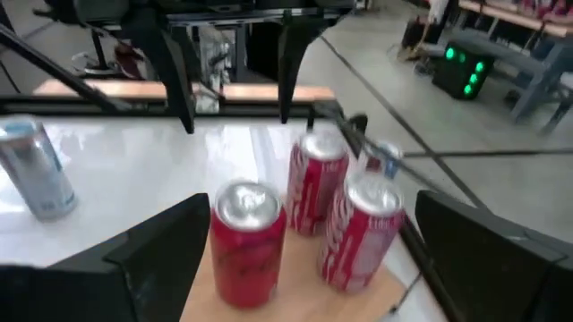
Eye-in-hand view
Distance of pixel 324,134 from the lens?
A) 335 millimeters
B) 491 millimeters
A) 335 millimeters
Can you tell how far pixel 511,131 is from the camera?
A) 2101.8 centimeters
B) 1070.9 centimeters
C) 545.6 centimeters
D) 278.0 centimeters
D) 278.0 centimeters
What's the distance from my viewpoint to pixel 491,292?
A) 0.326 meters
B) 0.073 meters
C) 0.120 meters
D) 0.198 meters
B) 0.073 meters
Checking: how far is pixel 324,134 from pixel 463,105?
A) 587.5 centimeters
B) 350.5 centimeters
B) 350.5 centimeters
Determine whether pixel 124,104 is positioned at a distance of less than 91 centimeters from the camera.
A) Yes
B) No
A) Yes
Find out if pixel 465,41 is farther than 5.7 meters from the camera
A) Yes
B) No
B) No
